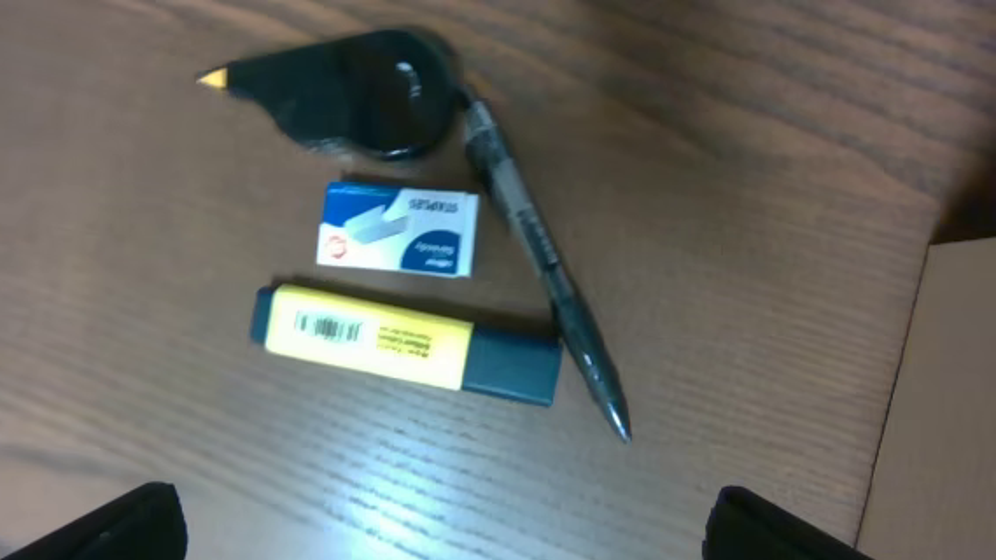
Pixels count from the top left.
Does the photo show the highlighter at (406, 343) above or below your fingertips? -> above
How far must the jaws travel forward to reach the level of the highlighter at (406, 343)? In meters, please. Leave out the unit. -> 0.11
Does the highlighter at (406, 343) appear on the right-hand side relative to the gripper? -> no
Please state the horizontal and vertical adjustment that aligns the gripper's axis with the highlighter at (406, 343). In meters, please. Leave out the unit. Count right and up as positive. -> -0.01, -0.03
